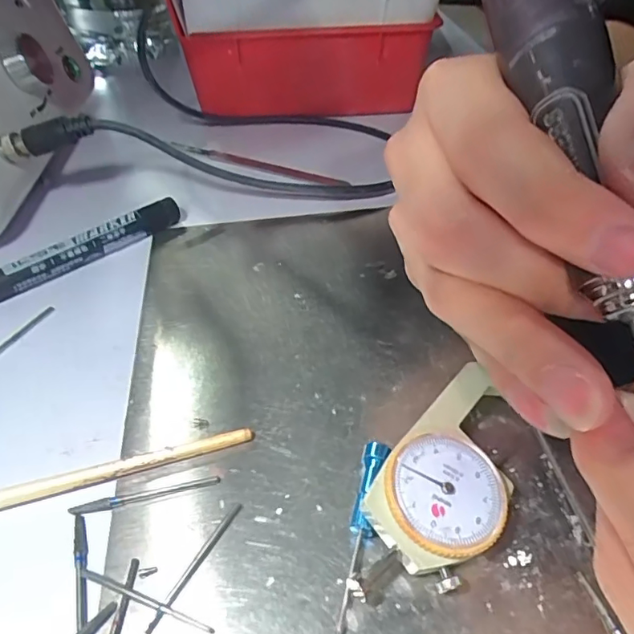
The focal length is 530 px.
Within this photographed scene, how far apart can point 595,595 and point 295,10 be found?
1.185 ft

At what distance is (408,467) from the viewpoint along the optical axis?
16.6cm

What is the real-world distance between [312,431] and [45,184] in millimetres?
255

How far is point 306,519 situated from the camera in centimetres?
17.4

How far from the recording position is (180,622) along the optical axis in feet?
0.502

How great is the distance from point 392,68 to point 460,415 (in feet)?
0.905

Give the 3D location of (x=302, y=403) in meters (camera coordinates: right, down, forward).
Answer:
(-0.006, 0.034, 0.208)

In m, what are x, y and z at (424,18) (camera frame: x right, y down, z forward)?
(0.071, -0.197, 0.350)

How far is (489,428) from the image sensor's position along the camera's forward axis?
197 millimetres

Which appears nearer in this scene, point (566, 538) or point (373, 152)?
point (566, 538)

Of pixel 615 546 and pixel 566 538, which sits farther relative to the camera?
pixel 566 538

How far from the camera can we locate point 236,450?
19.3 cm

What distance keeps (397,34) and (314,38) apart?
5.5 centimetres

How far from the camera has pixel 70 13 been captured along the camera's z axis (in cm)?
48.0

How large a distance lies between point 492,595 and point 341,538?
0.047 metres

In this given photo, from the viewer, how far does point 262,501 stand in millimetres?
180

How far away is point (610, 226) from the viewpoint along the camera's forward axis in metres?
0.112

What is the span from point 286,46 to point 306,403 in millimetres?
263

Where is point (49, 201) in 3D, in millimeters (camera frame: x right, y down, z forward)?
(-169, -73, 336)

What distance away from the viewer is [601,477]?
0.369 ft

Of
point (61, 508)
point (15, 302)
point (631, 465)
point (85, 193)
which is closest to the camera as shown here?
point (631, 465)

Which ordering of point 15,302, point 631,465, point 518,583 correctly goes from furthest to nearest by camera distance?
point 15,302, point 518,583, point 631,465

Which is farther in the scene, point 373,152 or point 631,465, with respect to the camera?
point 373,152
